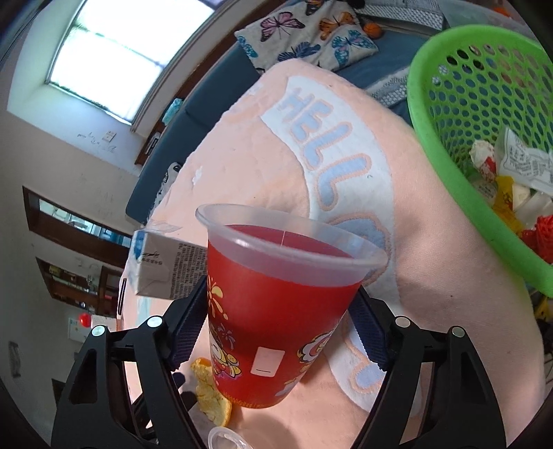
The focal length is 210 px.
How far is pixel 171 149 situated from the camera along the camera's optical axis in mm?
1155

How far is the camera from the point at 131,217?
4.863 ft

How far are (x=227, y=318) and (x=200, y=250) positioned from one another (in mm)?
68

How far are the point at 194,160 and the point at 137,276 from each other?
0.421 meters

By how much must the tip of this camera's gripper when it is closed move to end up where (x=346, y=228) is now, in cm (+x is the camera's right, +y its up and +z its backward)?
(4.9, 3.2, -2.3)

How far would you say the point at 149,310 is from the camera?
0.394 meters

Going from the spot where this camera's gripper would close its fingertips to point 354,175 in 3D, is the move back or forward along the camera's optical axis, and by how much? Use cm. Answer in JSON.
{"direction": "forward", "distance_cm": 3.2}

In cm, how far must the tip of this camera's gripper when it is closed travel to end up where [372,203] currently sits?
8.5

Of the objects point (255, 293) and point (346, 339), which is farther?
point (346, 339)

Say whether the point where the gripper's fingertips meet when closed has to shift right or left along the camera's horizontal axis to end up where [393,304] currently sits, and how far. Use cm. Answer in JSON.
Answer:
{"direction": "right", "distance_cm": 6.9}

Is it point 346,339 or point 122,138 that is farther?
point 122,138

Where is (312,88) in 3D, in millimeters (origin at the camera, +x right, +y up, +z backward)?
(46, 181, -244)

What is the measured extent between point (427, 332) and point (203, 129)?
1.292m

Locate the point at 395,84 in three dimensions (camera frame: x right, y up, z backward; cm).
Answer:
(37.3, 44.2, -49.6)

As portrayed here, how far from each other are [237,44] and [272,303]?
1.210 m

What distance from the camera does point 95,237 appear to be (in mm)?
2006

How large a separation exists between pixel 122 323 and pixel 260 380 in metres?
0.809

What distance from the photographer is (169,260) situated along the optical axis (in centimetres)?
11.9

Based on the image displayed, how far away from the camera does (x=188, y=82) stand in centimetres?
109.3

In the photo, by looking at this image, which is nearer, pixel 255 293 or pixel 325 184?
pixel 255 293

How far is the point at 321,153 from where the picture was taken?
0.195 meters

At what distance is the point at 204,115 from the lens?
1040 millimetres

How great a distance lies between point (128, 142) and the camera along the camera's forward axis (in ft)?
4.818

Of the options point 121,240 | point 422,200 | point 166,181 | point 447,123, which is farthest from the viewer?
point 121,240

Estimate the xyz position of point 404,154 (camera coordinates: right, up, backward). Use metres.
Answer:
(0.094, 0.051, -0.133)

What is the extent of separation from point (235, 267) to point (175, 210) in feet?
1.391

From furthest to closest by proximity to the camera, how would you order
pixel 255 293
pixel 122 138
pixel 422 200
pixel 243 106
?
pixel 122 138
pixel 243 106
pixel 422 200
pixel 255 293
